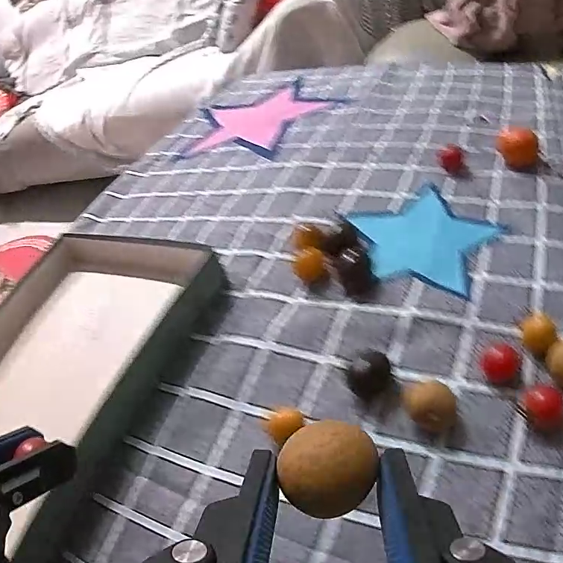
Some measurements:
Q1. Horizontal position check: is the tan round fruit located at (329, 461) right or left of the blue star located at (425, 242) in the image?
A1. left

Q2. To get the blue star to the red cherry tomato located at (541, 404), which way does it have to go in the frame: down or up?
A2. down

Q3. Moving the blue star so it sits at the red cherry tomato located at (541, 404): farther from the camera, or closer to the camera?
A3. closer

